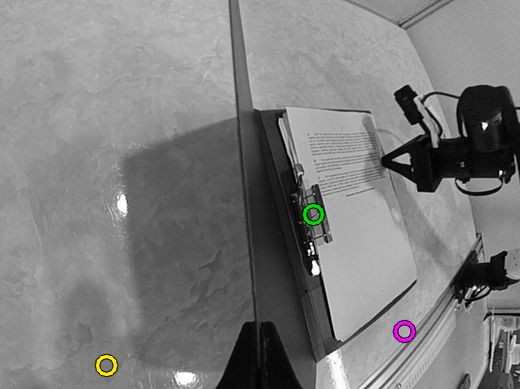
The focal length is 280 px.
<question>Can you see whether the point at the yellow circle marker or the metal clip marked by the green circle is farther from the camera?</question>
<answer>The metal clip marked by the green circle is the more distant one.</answer>
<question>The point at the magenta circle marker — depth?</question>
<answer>Estimated at 39.0 cm.</answer>
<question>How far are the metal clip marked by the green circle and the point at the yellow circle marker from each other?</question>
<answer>Roughly 26.5 cm.</answer>
